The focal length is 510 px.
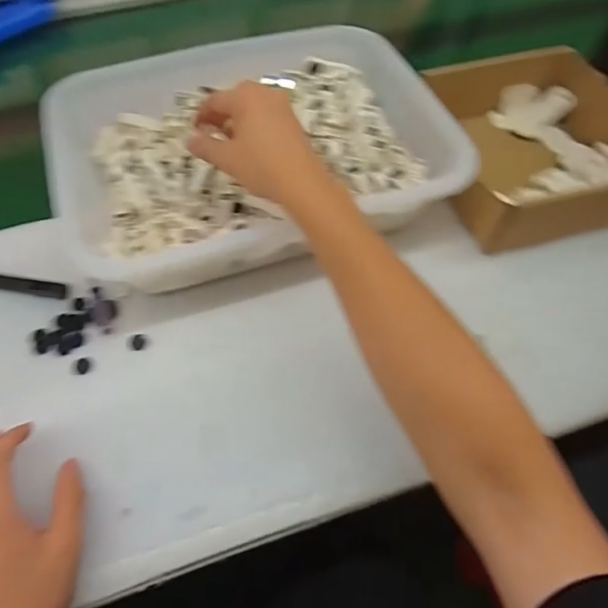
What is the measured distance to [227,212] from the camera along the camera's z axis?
49.8 centimetres

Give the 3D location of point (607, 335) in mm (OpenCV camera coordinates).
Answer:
(261, 26, 463)

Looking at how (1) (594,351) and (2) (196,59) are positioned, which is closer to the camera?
(1) (594,351)

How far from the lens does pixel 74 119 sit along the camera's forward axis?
45.1 cm

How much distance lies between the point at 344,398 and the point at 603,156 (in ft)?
1.247

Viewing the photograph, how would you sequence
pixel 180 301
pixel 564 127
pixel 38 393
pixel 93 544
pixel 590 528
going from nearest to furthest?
1. pixel 590 528
2. pixel 93 544
3. pixel 38 393
4. pixel 180 301
5. pixel 564 127

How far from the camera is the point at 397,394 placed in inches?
12.88

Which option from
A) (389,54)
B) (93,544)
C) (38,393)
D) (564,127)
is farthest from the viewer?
(564,127)

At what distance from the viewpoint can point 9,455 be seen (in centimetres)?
33.7

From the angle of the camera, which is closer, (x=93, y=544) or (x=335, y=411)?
(x=93, y=544)

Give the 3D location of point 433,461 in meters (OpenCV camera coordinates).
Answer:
(0.074, 0.091, 0.311)

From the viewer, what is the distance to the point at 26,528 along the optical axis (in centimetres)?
31.4

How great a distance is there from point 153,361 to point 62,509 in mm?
134

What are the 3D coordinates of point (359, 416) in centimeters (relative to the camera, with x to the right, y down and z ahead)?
(4.1, 8.6, 40.7)

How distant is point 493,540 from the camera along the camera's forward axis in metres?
0.277

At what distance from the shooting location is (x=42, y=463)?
375 millimetres

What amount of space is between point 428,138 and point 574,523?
14.03 inches

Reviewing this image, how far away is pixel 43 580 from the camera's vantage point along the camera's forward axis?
12.04 inches

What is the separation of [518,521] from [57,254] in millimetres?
407

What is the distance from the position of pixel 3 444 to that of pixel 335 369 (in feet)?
0.810

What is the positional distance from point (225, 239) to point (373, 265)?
0.470ft

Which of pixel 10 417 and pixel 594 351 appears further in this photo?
pixel 594 351

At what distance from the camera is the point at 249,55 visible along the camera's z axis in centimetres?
54.1
